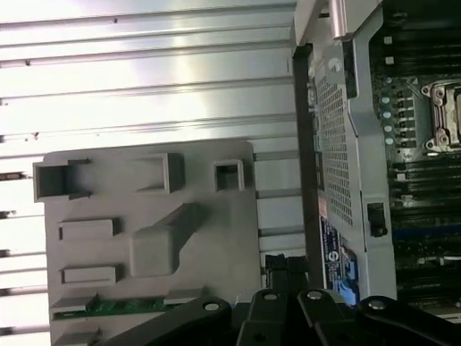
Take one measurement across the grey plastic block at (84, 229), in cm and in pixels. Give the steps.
True size ≈ 5.6 cm
Opposite edges: (59, 230), (113, 228)
Size in the image = sqrt((113 - 59)^2 + (230 - 228)^2) = 54 px
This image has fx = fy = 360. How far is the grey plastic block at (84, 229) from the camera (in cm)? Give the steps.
Distance from the camera = focal length * true size / size in the image = 360 * 5.6 / 54 = 37.3 cm
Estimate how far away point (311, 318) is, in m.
0.10
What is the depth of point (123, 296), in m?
0.36
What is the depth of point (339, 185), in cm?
26.3
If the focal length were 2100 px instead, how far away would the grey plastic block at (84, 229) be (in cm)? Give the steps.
Distance from the camera = focal length * true size / size in the image = 2100 * 5.6 / 54 = 217.8 cm
